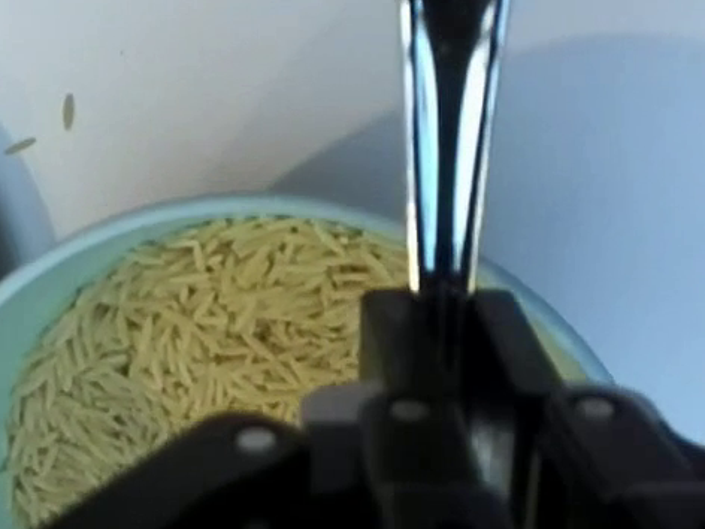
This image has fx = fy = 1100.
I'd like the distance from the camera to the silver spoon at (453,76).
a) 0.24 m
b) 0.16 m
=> b
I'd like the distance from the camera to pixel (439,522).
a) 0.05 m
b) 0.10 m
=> b
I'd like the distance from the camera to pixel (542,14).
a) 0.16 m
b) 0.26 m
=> b
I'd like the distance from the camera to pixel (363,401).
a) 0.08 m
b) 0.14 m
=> b
